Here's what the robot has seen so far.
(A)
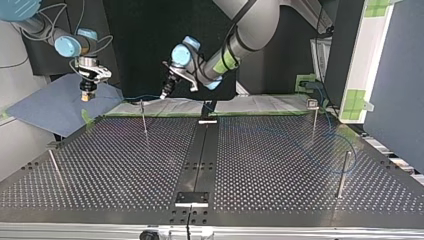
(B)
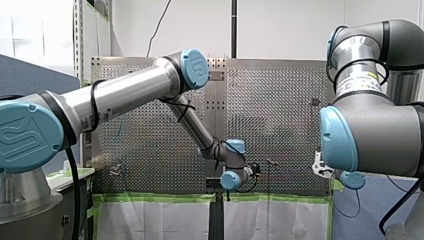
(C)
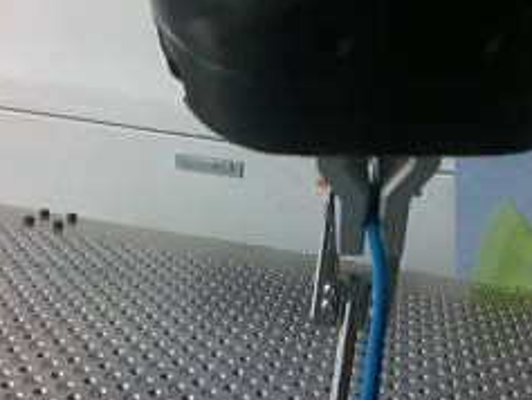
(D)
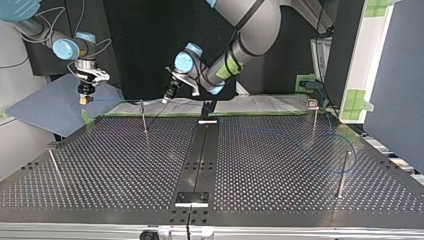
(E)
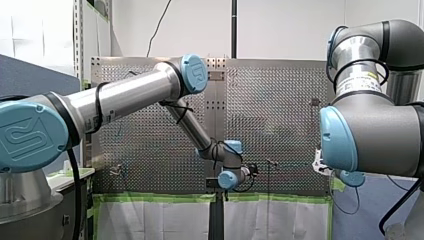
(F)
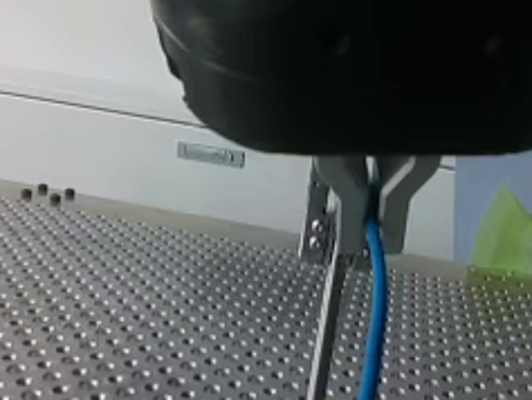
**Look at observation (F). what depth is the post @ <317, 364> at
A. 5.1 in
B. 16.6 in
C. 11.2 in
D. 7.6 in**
C.

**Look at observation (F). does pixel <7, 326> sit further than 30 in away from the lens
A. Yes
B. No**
B.

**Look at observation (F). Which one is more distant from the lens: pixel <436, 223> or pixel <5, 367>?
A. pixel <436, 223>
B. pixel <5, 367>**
A.

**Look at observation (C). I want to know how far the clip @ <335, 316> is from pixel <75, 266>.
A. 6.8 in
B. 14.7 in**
B.

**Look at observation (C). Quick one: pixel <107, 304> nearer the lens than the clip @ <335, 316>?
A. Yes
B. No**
B.

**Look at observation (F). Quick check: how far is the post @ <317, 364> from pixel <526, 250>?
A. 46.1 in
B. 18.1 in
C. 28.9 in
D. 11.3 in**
B.

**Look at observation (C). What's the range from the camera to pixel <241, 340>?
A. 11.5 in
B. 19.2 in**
B.

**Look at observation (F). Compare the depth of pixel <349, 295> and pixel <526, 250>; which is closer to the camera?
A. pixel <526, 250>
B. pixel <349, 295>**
B.

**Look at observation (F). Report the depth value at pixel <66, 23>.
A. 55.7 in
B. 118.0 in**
A.

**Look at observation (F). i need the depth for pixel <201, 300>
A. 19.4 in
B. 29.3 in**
A.

